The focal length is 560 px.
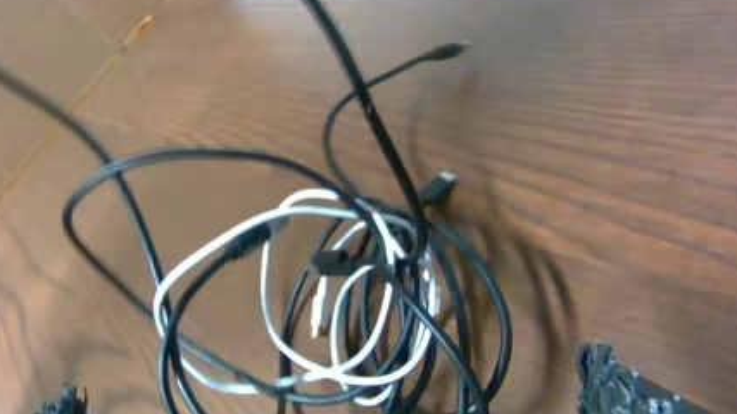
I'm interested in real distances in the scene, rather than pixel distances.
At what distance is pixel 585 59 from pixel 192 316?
31.2cm

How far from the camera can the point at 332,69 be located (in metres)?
0.499

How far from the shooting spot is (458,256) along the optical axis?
31.0cm

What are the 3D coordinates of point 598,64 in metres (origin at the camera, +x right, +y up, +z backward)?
(0.132, 0.082, -0.340)

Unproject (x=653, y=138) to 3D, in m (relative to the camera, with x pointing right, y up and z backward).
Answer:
(0.140, 0.033, -0.292)

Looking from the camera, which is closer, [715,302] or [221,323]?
[715,302]

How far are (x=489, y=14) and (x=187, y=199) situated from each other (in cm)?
29.8

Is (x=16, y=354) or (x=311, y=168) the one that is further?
(x=16, y=354)

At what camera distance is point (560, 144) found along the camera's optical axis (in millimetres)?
319

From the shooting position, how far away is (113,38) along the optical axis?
0.889 m

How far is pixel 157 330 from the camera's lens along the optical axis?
1.268ft

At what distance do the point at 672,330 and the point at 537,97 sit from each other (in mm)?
164

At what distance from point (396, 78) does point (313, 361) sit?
23.0 centimetres

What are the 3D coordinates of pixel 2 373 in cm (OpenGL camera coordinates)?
(-35.3, -16.1, -50.1)

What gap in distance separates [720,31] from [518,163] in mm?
119

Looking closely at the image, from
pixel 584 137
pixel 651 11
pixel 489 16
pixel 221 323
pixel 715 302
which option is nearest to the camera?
pixel 715 302

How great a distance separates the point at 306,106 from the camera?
487 mm

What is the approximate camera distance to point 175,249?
18.30 inches

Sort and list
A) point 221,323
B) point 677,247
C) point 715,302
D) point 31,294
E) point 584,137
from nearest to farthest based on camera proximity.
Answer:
point 715,302
point 677,247
point 584,137
point 221,323
point 31,294

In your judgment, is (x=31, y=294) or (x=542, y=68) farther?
(x=31, y=294)

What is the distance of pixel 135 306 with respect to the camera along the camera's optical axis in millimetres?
446

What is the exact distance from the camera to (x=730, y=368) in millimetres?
216

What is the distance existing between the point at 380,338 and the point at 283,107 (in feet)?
0.894
